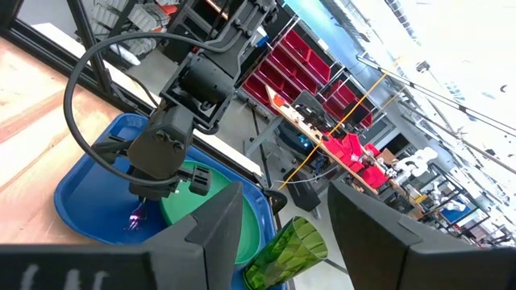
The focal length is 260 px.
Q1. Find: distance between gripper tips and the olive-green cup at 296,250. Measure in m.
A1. Estimated at 0.368 metres.

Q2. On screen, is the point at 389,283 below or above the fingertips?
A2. The point at 389,283 appears below the fingertips in the shot.

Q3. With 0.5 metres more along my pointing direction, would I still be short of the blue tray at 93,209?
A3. No.

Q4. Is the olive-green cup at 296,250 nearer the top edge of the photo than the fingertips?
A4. No.

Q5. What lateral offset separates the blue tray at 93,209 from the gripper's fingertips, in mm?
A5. 253 millimetres left, approximately.

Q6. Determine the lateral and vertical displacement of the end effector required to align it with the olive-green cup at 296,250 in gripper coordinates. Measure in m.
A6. Move 0.052 metres right and 0.261 metres down.

